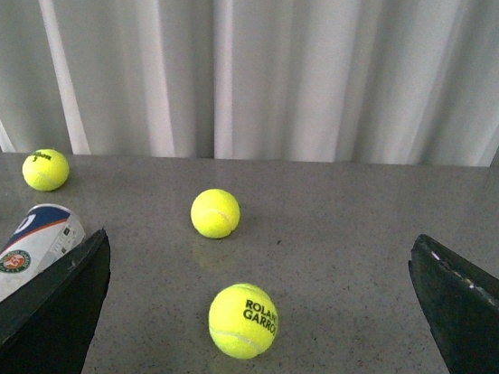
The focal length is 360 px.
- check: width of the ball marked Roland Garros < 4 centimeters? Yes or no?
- no
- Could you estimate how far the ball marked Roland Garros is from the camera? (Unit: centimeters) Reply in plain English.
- The ball marked Roland Garros is at a depth of 33.2 centimeters.
